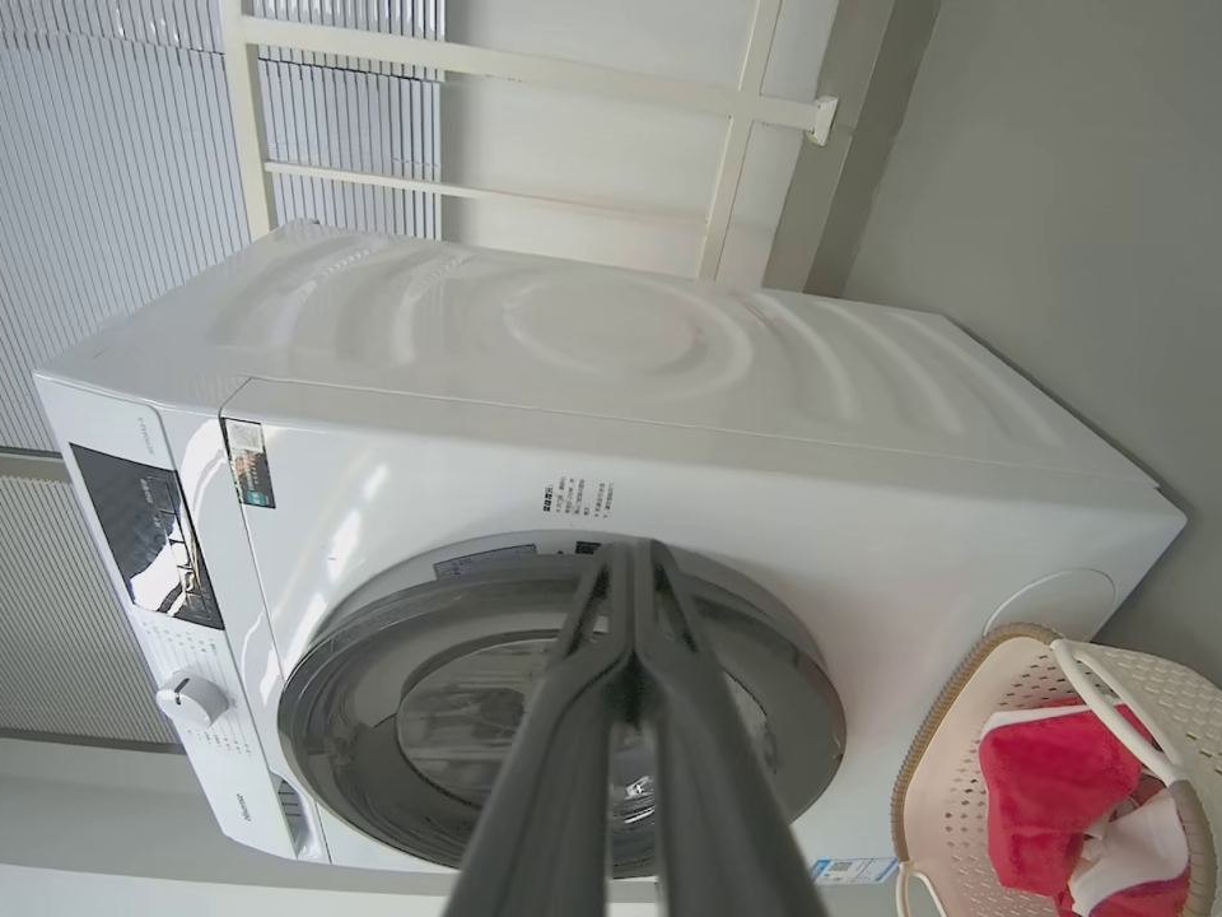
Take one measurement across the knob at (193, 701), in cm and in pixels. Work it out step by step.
Actual size ≈ 4.9 cm
Endpoints: (166, 682), (215, 718)
Size in pixels = sqrt((215 - 166)^2 + (718 - 682)^2) = 61 px
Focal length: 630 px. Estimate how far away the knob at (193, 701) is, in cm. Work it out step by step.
Depth = focal length * actual size / size in pixels = 630 * 4.9 / 61 = 50.6 cm
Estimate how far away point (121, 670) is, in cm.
178.4
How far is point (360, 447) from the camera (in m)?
0.390
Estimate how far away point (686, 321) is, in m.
0.604
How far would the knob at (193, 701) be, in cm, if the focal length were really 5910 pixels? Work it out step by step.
Depth = focal length * actual size / size in pixels = 5910 * 4.9 / 61 = 474.7 cm
